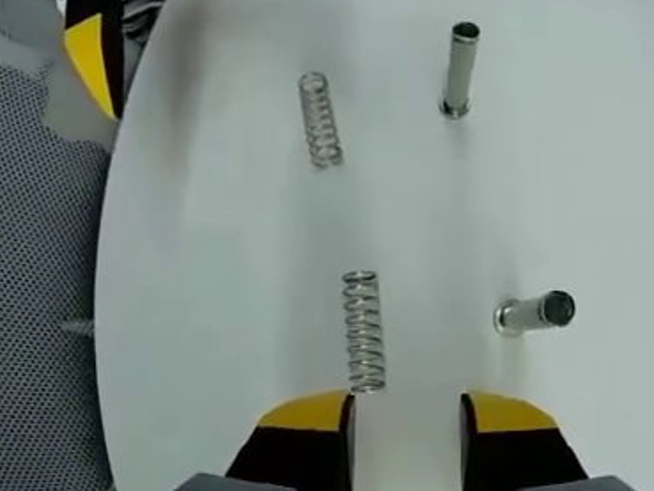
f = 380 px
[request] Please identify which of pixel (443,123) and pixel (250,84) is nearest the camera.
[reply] Pixel (443,123).
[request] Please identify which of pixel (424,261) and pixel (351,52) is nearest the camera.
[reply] Pixel (424,261).
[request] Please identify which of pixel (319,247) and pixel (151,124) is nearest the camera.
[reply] Pixel (319,247).
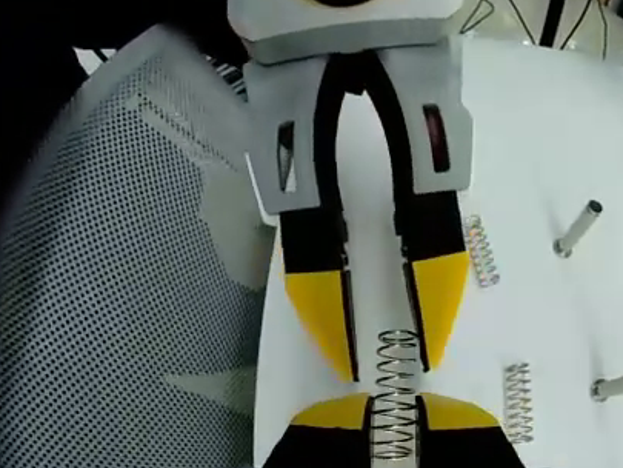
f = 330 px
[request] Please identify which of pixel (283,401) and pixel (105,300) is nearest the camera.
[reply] Pixel (105,300).
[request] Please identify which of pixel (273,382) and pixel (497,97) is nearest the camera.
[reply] Pixel (273,382).
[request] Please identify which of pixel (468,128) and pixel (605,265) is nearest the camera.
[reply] Pixel (468,128).
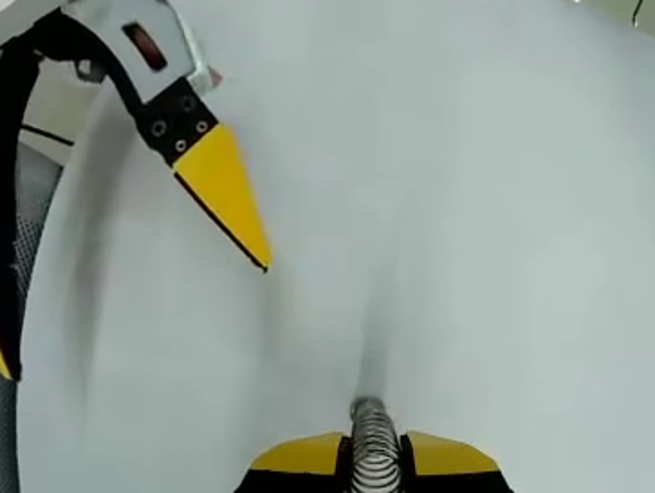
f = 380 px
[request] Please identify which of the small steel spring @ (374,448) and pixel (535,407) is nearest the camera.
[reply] The small steel spring @ (374,448).
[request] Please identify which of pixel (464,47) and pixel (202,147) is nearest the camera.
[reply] Pixel (202,147).
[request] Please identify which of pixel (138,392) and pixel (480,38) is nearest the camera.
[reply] Pixel (138,392).
